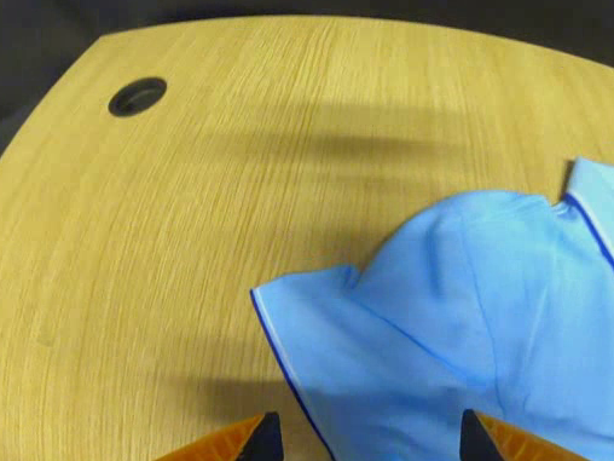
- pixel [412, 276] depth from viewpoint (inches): 7.9
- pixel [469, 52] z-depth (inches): 12.1
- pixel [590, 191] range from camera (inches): 8.3
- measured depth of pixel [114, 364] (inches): 7.7
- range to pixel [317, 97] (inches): 11.1
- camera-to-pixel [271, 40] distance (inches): 13.0
